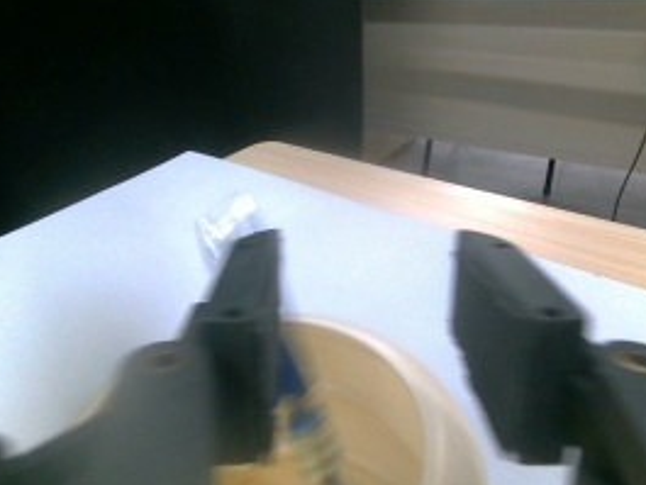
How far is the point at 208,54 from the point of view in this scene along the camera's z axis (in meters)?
0.949

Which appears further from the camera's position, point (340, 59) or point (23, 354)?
point (340, 59)

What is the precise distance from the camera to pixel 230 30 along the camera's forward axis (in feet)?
3.213

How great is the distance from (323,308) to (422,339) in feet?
0.200

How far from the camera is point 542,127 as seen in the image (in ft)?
4.486

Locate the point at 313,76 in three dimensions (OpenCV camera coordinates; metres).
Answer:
(-0.022, -0.362, 1.155)

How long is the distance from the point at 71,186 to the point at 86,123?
0.097 meters

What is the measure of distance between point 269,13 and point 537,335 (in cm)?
107.3

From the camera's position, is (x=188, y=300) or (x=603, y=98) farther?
(x=603, y=98)

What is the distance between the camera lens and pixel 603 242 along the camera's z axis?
14.41 inches

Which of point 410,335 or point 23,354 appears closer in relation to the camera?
point 410,335

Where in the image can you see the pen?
(225, 223)

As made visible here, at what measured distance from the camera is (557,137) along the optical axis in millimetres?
1355

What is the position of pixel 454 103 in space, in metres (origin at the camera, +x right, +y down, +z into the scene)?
(0.369, -0.391, 1.487)

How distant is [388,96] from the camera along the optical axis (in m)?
1.612

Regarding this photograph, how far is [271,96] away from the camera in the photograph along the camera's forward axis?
3.526 ft

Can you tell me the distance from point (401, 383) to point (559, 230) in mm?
305

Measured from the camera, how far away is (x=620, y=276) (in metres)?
0.335
